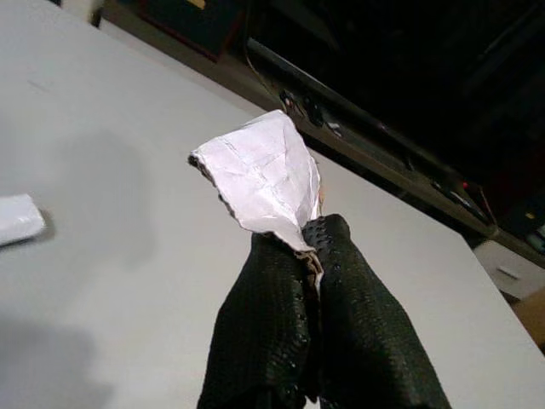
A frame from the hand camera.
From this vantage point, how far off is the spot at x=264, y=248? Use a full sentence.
The image puts the spot at x=264, y=248 at a depth of 2.9 in.
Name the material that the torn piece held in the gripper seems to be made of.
Cardboard or thick paper
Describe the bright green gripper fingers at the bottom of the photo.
They're black, not green.
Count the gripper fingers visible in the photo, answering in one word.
Two
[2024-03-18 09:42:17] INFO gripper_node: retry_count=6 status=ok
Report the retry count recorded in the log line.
The retry count is 6.
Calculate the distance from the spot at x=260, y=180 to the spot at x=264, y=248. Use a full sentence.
From the spot at x=260, y=180 to the spot at x=264, y=248 it is 0.9 in.
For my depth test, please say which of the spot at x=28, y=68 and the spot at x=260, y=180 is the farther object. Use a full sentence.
Between the spot at x=28, y=68 and the spot at x=260, y=180, the one lying at greater depth is the spot at x=28, y=68.
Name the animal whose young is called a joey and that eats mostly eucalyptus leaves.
The koala
